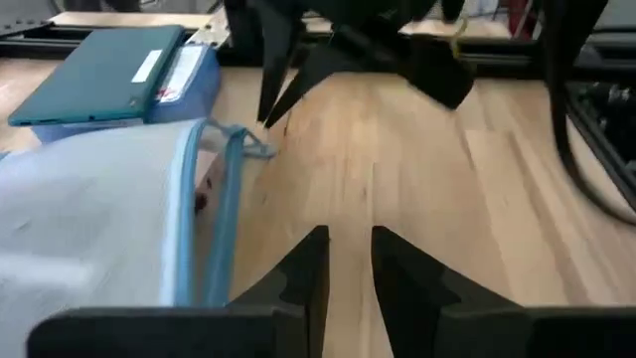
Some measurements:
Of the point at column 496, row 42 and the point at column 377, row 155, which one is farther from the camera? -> The point at column 496, row 42 is further away.
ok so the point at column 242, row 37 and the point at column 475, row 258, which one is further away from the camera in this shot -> The point at column 242, row 37 is further.
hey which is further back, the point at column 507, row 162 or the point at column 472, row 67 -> The point at column 472, row 67 sits farther back.
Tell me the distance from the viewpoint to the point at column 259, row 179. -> Looks like 10.9 inches.
